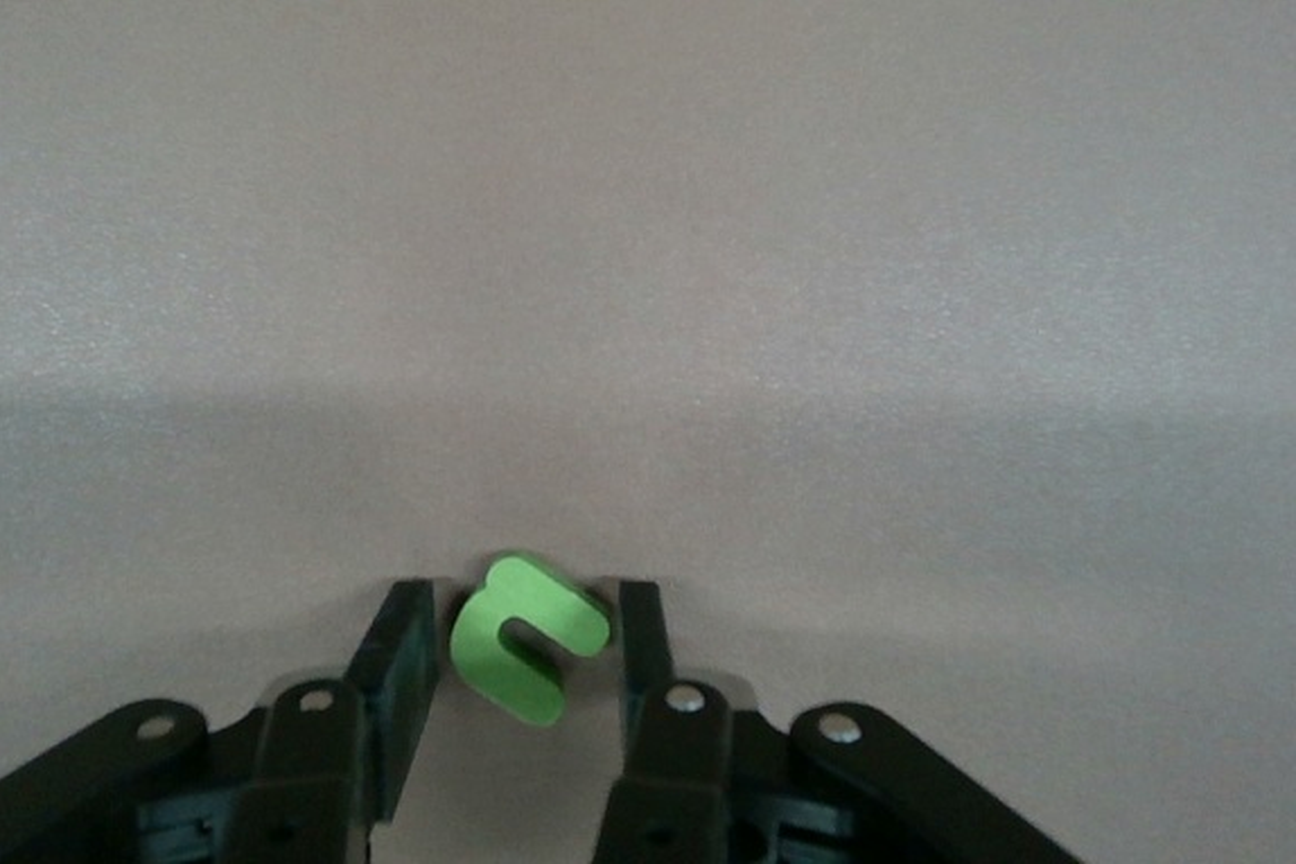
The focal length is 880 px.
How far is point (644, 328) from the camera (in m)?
0.164
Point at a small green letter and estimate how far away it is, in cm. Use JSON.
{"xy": [511, 673], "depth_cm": 15.0}
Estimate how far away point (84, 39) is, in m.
0.163
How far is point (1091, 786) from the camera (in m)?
0.161
